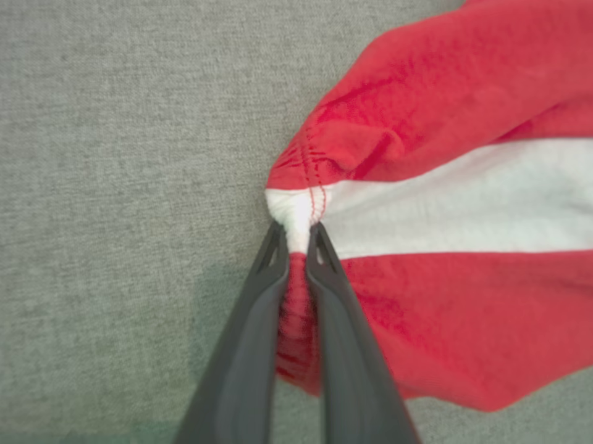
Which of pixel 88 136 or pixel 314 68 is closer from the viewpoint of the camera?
pixel 88 136

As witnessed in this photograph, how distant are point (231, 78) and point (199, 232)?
0.060 metres

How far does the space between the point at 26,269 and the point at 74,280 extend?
0.014 m

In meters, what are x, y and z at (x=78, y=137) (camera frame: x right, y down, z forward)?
(-0.072, -0.028, 0.095)

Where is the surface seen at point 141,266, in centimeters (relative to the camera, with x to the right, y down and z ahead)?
(-4.9, 1.4, 9.4)

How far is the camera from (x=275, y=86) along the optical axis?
4.55 inches

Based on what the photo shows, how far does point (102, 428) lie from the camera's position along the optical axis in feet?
0.282

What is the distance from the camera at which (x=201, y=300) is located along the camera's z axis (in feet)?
0.319

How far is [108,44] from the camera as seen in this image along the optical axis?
102 millimetres

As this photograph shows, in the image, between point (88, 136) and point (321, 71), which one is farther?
point (321, 71)

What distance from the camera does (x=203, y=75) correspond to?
10.9 cm

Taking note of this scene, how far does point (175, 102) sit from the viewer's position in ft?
0.343

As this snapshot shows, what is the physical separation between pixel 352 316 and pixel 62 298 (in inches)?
3.34

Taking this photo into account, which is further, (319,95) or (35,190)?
(319,95)

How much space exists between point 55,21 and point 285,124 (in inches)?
3.57

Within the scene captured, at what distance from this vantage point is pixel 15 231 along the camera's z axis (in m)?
0.086

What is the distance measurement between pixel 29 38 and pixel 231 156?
0.082 metres

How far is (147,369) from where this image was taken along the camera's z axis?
3.58 inches

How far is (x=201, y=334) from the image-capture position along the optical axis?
9.6 cm

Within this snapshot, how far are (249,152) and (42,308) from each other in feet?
0.264

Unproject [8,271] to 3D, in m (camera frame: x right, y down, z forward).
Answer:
(-0.085, 0.015, 0.084)
